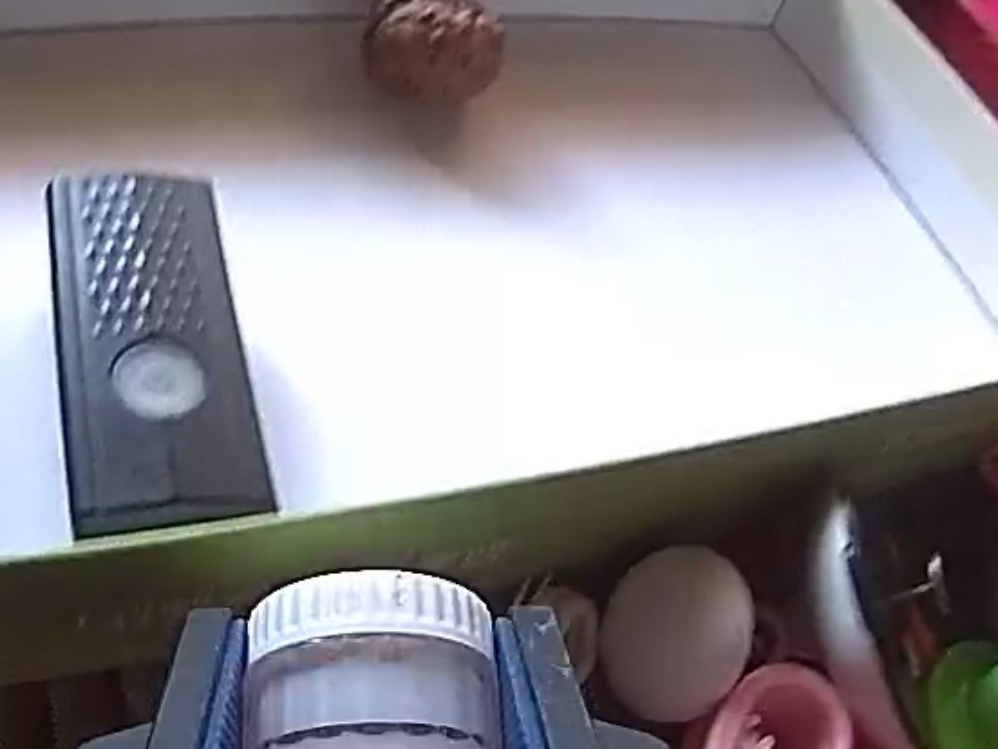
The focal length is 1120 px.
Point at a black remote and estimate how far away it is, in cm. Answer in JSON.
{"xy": [156, 380], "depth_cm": 14.9}
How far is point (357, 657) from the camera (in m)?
0.109
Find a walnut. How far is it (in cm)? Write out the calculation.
Position in the image: (433, 40)
Edge pixels: (362, 37), (503, 59)
Span in the image = sqrt((503 - 362)**2 + (59 - 37)**2) = 143 px
Actual span ~ 3.0 cm
Distance = focal length * actual span / span in the image = 1120 * 3.0 / 143 = 23.5 cm
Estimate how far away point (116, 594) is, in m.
0.128
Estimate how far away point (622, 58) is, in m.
0.269
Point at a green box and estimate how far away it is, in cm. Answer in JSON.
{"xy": [912, 145], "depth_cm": 25.8}
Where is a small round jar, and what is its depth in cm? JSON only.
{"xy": [369, 724], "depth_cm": 10.5}
